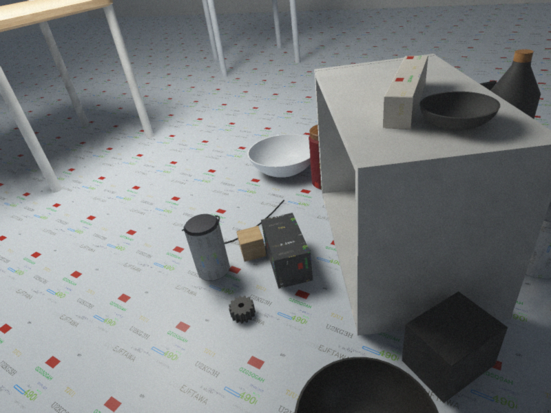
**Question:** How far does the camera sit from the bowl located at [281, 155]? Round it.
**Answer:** 45 inches or so.

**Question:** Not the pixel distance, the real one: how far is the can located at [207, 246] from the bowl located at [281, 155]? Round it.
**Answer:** Looks like 20 inches.

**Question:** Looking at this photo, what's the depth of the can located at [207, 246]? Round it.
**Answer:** The camera is 28 inches from the can located at [207, 246].

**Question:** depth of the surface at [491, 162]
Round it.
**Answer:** Roughly 18 inches from the viewpoint.

